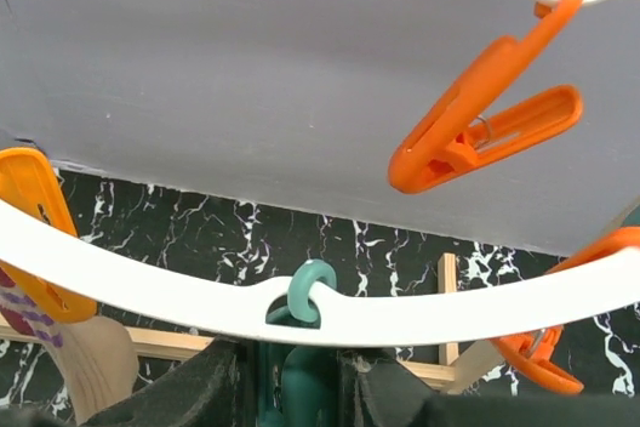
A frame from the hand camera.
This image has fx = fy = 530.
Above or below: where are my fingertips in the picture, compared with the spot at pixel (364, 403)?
above
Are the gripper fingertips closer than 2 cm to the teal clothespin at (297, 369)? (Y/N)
N
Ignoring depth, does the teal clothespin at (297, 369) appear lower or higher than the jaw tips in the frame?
lower
